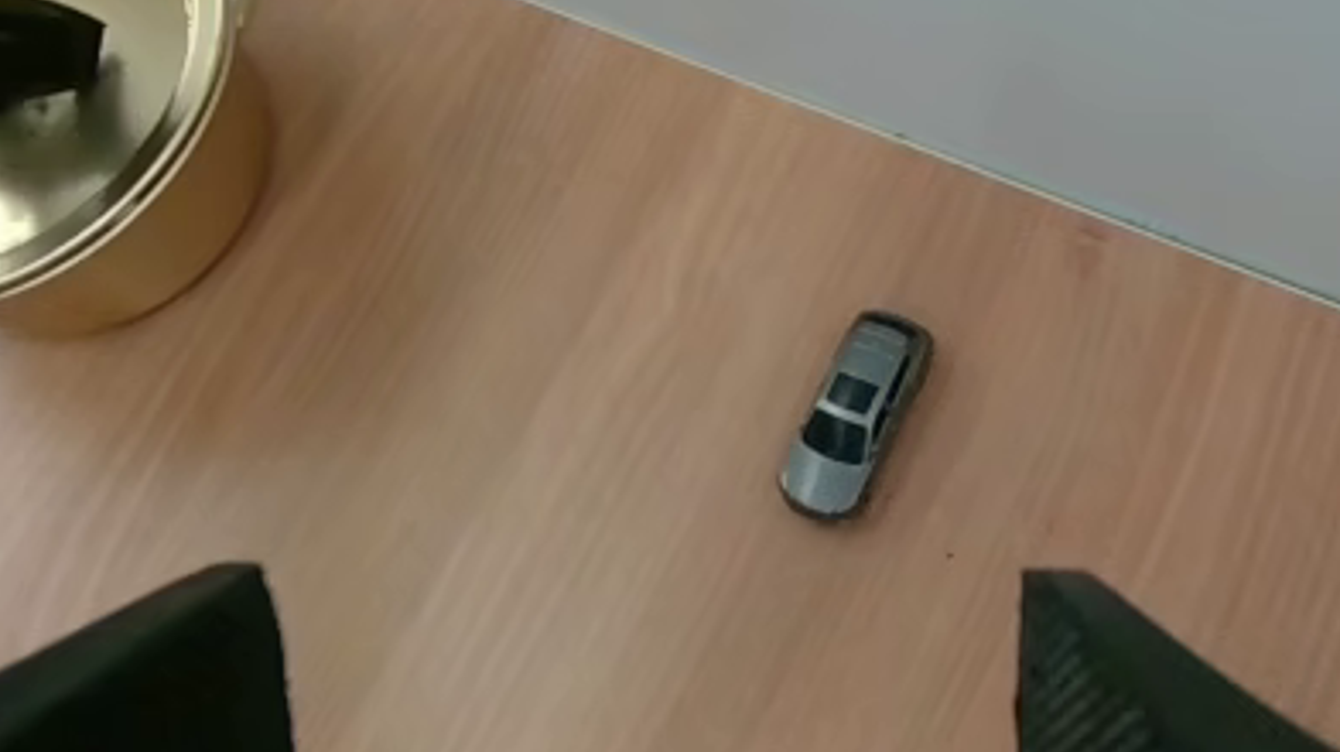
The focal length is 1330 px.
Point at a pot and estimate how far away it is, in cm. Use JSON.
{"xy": [73, 213], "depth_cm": 40.0}
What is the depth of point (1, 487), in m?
0.446
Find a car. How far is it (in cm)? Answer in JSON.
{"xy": [883, 357], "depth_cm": 39.8}
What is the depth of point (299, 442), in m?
0.437
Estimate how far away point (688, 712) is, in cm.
38.4
